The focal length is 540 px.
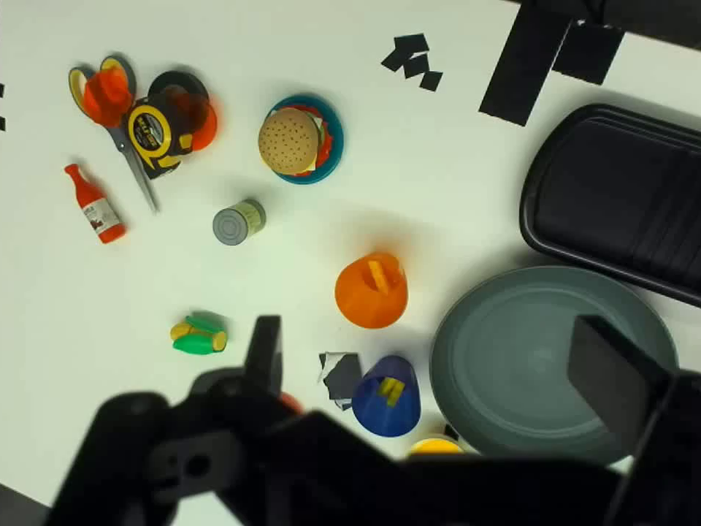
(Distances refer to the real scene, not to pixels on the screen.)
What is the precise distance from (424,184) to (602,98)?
0.626ft

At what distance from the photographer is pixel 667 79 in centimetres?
52.7

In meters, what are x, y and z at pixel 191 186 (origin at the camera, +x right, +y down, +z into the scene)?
(-0.200, -0.096, 0.664)

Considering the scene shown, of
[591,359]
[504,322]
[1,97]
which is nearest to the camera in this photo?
[591,359]

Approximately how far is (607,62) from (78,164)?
62.9 cm

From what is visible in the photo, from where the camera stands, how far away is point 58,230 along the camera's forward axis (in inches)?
28.51

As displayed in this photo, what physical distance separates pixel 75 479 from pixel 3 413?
0.950 metres

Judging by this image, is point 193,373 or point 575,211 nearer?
point 575,211

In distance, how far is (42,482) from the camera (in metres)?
0.877

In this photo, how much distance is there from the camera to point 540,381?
637mm

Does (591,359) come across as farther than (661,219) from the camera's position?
No

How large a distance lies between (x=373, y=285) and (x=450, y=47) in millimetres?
273

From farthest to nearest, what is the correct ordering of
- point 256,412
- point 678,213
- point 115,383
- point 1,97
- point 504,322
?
1. point 115,383
2. point 1,97
3. point 504,322
4. point 678,213
5. point 256,412

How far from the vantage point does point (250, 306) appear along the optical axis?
0.694 meters

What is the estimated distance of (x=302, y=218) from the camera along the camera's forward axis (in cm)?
64.5

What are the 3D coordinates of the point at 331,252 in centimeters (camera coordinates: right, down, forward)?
(-2.3, -1.3, 64.9)

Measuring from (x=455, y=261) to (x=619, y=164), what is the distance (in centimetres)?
19.0

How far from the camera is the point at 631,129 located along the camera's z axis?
20.98 inches

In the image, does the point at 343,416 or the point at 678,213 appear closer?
the point at 678,213

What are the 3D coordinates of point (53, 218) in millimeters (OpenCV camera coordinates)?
(-412, -61, 721)

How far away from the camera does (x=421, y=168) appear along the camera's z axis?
0.600 meters

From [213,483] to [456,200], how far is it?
522mm

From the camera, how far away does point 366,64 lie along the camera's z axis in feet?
1.906
